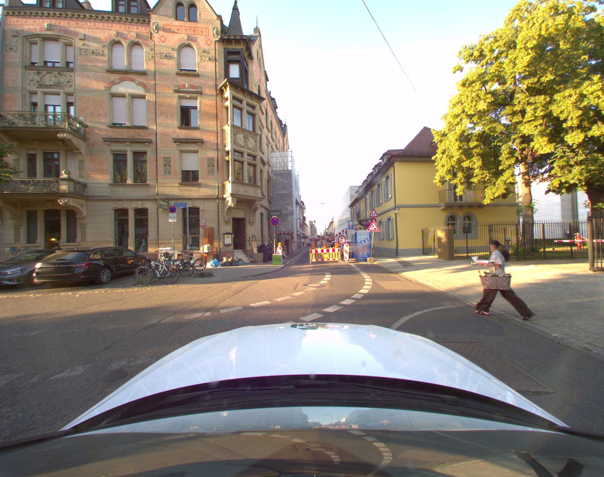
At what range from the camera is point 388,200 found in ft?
66.7

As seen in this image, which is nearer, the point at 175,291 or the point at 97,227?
the point at 175,291

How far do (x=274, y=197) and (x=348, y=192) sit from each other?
26539 millimetres

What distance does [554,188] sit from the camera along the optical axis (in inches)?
588

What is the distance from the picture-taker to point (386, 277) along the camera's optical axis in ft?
30.6

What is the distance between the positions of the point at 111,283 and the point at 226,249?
6800 millimetres

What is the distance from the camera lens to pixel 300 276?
9.83m

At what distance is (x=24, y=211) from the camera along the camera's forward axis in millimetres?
14047

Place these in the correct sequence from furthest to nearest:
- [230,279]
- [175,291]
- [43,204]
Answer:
1. [43,204]
2. [230,279]
3. [175,291]

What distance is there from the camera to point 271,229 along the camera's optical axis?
76.5 ft

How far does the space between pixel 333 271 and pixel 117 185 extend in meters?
14.8

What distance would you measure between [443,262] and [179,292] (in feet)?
43.3

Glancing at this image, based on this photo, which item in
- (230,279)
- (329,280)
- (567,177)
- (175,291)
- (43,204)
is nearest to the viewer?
(175,291)

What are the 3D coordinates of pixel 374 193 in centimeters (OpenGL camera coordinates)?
(775, 483, -2555)

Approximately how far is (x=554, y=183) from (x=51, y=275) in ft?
79.1

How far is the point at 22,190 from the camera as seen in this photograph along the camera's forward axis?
42.8 ft

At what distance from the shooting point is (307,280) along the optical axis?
869cm

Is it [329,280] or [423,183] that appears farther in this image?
[423,183]

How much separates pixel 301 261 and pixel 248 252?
420 centimetres

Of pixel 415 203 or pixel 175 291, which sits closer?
pixel 175 291

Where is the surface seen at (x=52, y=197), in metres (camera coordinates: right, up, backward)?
(-15.21, 2.33, -13.53)

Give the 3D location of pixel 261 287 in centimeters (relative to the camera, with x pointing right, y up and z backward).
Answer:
(-147, -166, -751)

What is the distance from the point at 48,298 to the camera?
6.96 metres
